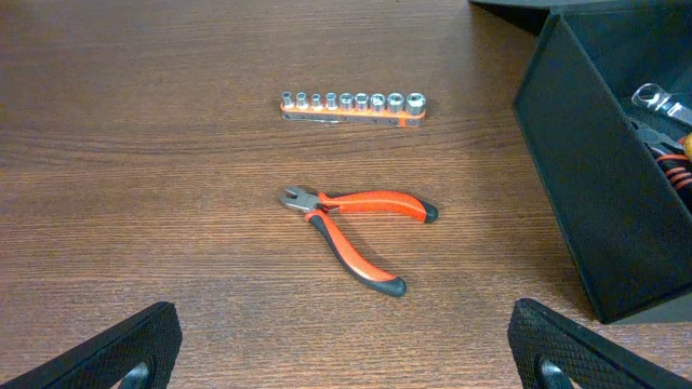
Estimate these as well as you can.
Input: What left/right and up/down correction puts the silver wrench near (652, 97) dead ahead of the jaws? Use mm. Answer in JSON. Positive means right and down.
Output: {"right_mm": 243, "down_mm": -20}
